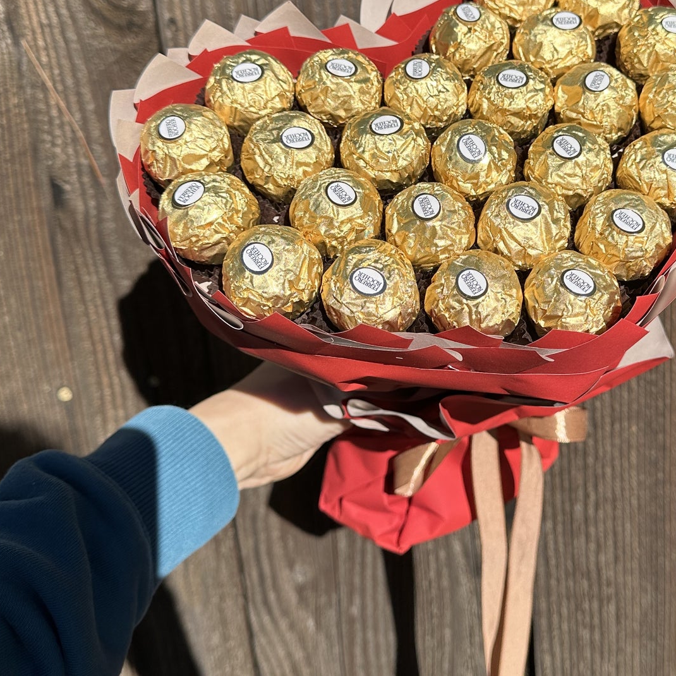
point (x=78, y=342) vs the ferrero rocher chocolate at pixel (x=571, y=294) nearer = The ferrero rocher chocolate at pixel (x=571, y=294)
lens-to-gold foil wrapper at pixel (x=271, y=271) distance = 11 inches
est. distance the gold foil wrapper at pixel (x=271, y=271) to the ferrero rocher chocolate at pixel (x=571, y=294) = 4 inches
